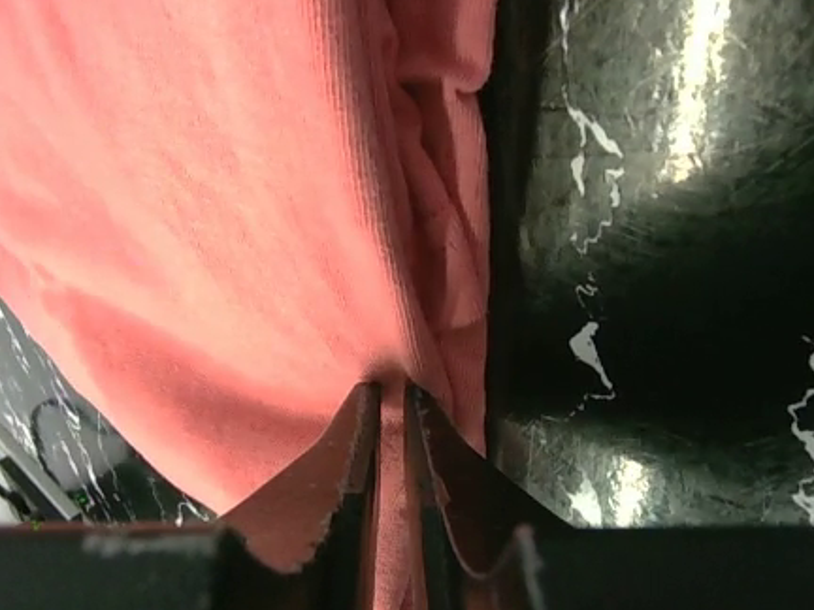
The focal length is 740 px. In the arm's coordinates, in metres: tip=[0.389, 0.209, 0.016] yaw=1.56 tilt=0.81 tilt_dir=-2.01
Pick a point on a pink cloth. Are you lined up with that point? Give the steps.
Pink cloth: pixel (193, 64)
Spot straight below the gripper: (418, 380)
Error right in the picture ≈ -0.023 m
Error up in the picture ≈ 0.067 m
Picture right, in the arm's axes = (cos(yaw), sin(yaw)) = (cos(1.56), sin(1.56)) = (0.011, 1.000)
Picture up, in the arm's axes = (-sin(yaw), cos(yaw)) = (-1.000, 0.011)
Move = error right × picture right + error up × picture up = -0.023 × (0.011, 1.000) + 0.067 × (-1.000, 0.011) = (-0.067, -0.022) m
Target = tip + move = (0.389, 0.209) + (-0.067, -0.022) = (0.322, 0.187) m
Length of the move = √((-0.067)² + (-0.022)²) = 0.071 m
Lined up (within 0.02 m)? 0.071 ≥ 0.02, so no
